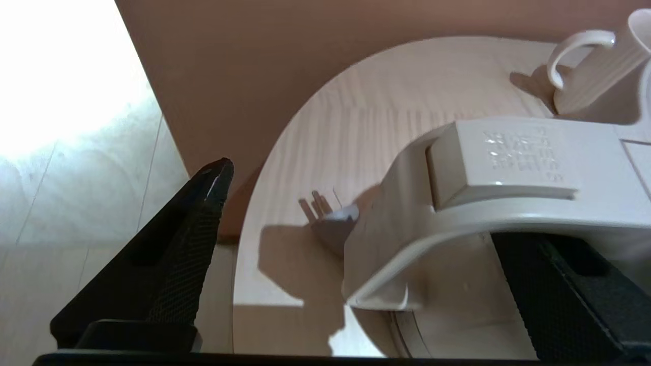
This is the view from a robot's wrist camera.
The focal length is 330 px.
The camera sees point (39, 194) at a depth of 108.9 cm.
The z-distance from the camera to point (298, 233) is 25.0 cm.
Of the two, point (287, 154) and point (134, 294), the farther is point (287, 154).
